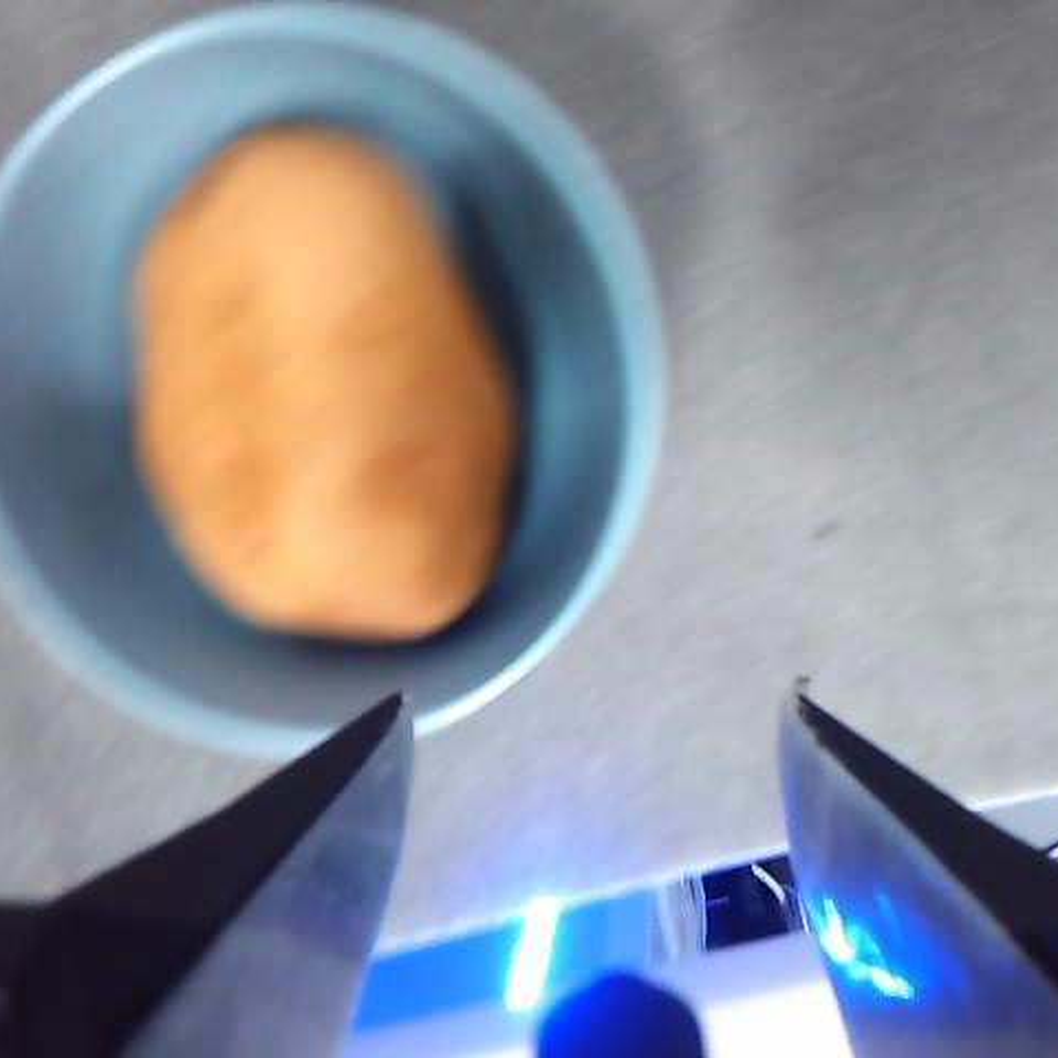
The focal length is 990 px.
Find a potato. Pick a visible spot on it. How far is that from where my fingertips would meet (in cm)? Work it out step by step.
Where the fingertips would meet: pixel (607, 717), depth ~ 13.4 cm
Potato: pixel (322, 382), depth ~ 16.7 cm
Ahead = object depth - fingertip depth = 16.7 - 13.4 = 3.3 cm
Right of the fingertips ~ -4.8 cm
Down from the fingertips ~ -5.0 cm
Straight-line distance = sqrt(ahead**2 + right**2 + down**2) = sqrt(3.3**2 + (-4.8)**2 + (-5.0)**2) = 7.7 cm
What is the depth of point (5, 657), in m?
0.24
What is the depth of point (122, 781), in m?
0.25
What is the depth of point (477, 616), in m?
0.20
